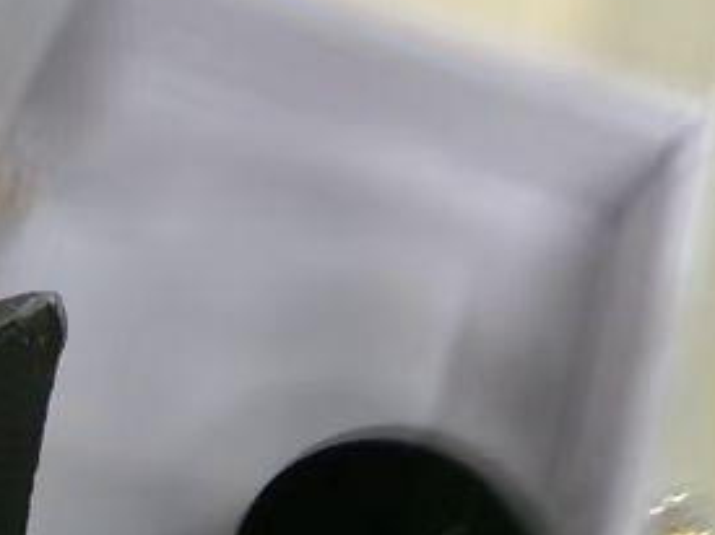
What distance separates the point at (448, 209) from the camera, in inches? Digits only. 8.4
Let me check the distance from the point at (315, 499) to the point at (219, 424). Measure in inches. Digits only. 1.5
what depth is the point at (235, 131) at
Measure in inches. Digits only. 8.3
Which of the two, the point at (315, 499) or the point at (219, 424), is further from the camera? point at (219, 424)
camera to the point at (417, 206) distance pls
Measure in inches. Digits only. 8.4
